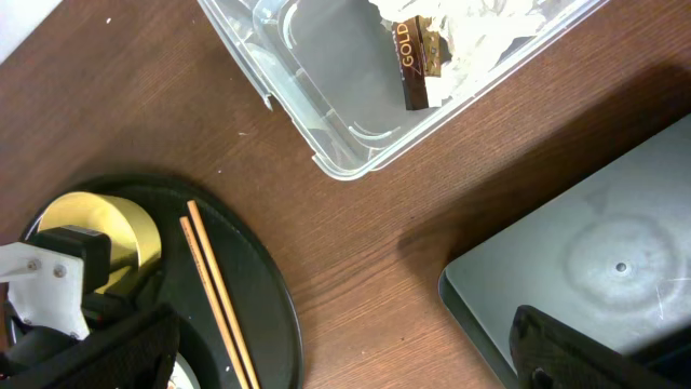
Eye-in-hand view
How far left or right should I steer the arm to line up with the round black tray located at 262,303 (cm)? Round it. Say it as you would aloud. Answer: Eight centimetres left
Project the fingertip-to-round black tray located at 262,303 vector onto the approach axis: how long is it (cm)? Round it. Say it as you would aloud. Answer: Twenty-one centimetres
